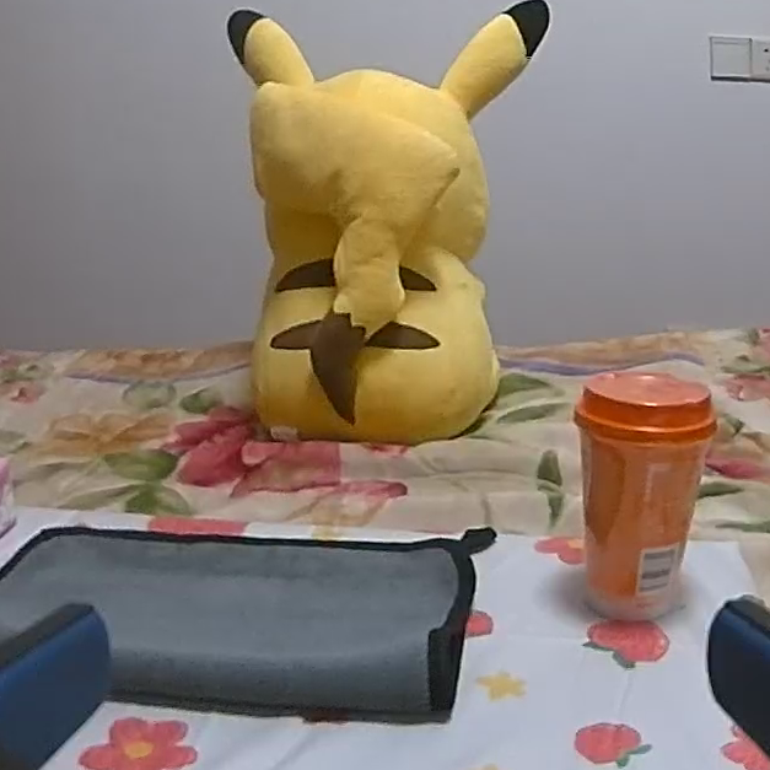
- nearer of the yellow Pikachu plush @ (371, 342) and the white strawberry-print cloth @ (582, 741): The white strawberry-print cloth.
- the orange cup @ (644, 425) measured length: 14.9 centimeters.
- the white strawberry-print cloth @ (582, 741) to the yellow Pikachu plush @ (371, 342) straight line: 49.5 centimeters.
